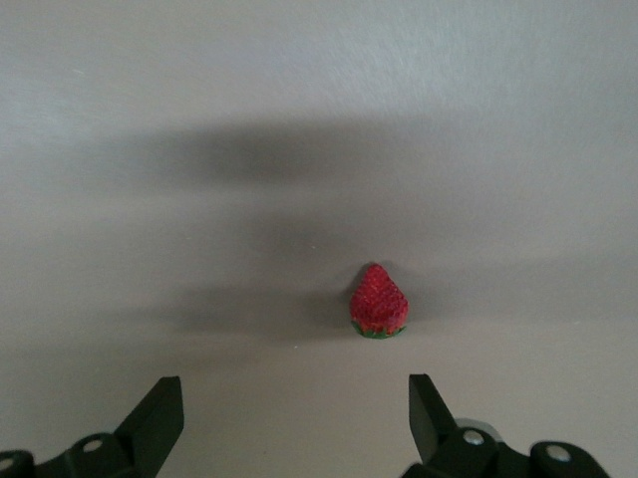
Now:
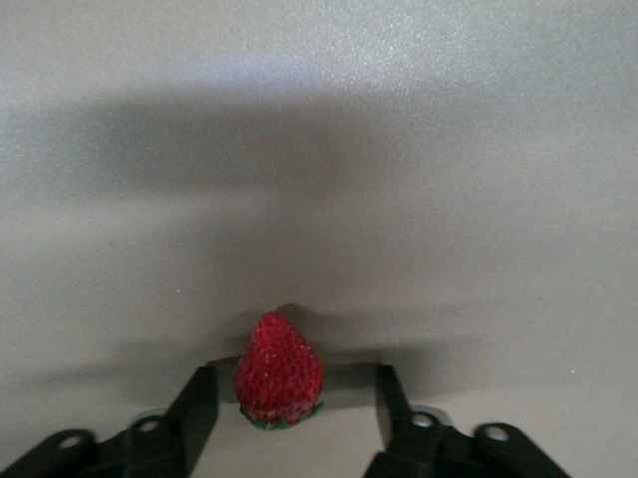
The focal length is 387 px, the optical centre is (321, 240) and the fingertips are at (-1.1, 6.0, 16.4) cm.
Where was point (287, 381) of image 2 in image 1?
[390, 305]
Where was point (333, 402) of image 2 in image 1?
[412, 327]
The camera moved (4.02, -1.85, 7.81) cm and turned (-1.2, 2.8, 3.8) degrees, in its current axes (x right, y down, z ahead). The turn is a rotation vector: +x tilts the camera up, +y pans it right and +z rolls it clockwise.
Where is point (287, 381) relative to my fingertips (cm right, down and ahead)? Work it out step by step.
In image 1: (390, 305)
Lens distortion: small
With the camera's turn undone = (390, 305) rotated by (1.2, -2.8, -3.8) degrees = (374, 292)
Shift in y = 292 - 381 = -89 px
Pixels from centre = 292 - 240 = 52 px
Depth = (focal length * move down - pixels from centre * move ahead) / shift = (387 * (-1.85) - 52 * 7.81) / (-89) = (-715.95 - 406.12) / (-89) = -1122.07 / (-89) = 12.6 cm
Right of the camera = (x - centre x) * depth / focal length = (287 - 321) * 12.6 / 387 = -1.1 cm
Down from the camera = (y - centre y) * depth / focal length = (381 - 240) * 12.6 / 387 = 4.6 cm
From the fingertips = (right, down, depth) - fingertips = (-1.1, 4.6, 12.6) - (-1.1, 6.0, 16.4) = (0.0, -1.4, -3.8) cm
Would the fingertips close on that exact spot? maybe
